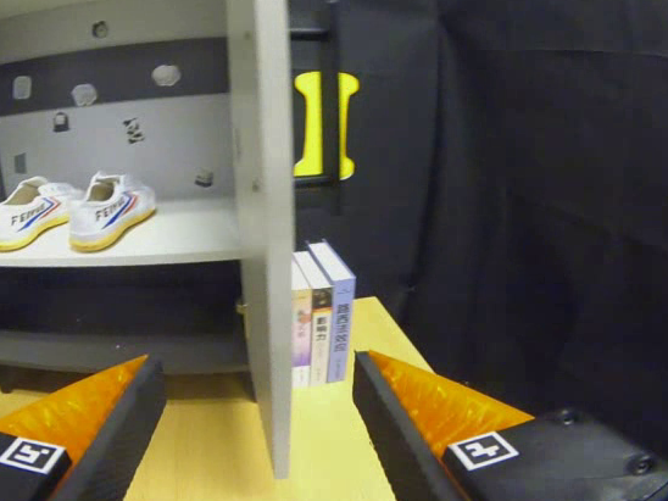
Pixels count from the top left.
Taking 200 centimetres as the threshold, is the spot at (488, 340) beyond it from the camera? no
